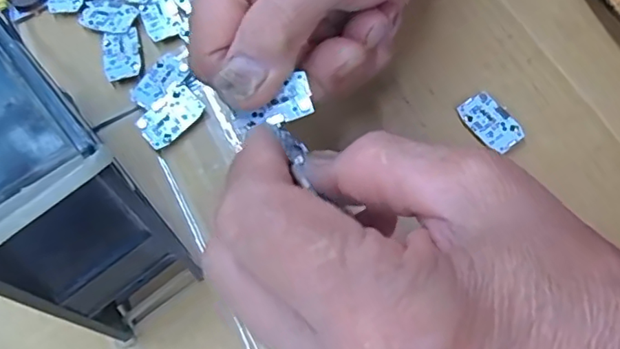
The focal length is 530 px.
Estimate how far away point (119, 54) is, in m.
0.26
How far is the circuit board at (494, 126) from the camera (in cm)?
24.7
